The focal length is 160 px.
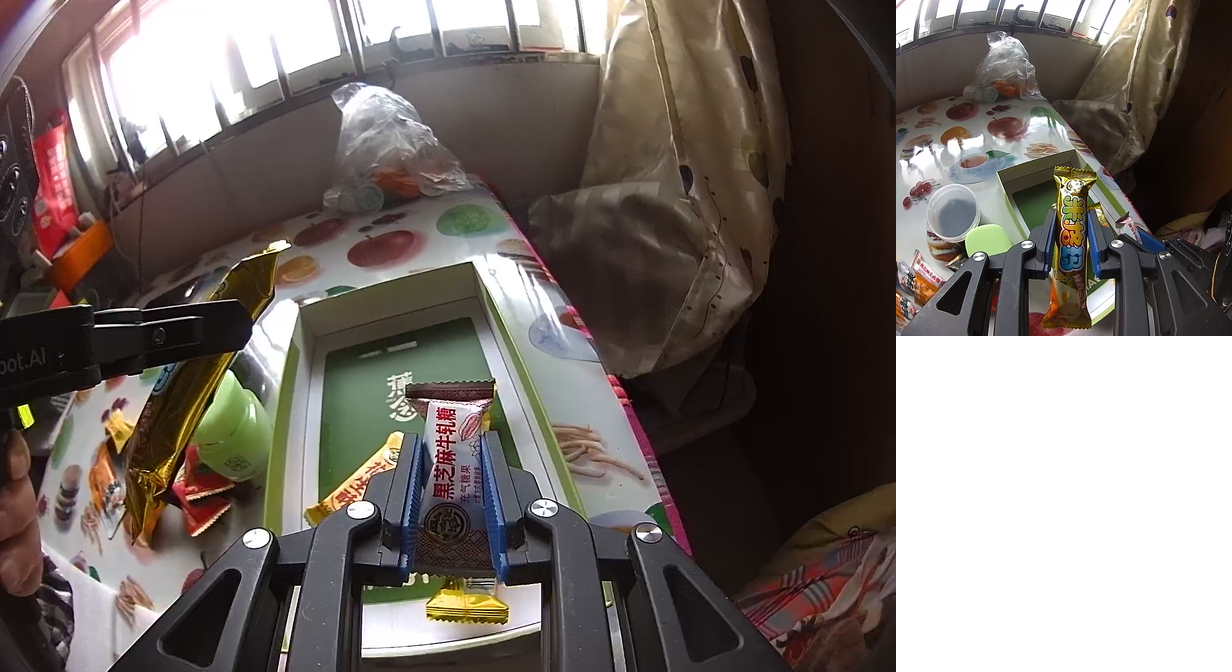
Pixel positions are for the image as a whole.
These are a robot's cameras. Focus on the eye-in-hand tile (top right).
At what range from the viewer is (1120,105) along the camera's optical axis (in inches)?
23.21

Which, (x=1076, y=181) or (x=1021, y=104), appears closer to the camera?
(x=1076, y=181)

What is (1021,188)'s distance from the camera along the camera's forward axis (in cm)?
24.7

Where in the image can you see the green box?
[1009, 196]

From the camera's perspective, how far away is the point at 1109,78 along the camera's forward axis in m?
0.586

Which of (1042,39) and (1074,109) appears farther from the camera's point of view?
(1074,109)

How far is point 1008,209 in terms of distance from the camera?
0.704 feet

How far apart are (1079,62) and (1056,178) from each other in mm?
630

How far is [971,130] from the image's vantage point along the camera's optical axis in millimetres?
305

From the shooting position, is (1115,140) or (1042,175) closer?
(1042,175)

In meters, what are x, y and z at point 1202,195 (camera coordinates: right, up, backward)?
(0.746, -0.140, -0.607)

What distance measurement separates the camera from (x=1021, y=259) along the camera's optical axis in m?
0.066

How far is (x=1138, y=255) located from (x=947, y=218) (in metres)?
0.178

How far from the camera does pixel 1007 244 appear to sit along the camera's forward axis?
0.449 ft

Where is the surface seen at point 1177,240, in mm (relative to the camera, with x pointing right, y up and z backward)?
(147, -93, -151)

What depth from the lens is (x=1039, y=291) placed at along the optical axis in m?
0.158

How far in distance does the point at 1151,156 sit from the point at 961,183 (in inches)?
35.69

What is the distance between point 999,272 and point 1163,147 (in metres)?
0.922

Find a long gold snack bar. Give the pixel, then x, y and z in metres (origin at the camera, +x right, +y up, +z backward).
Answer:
[1072, 232], at (0.006, -0.044, -0.101)
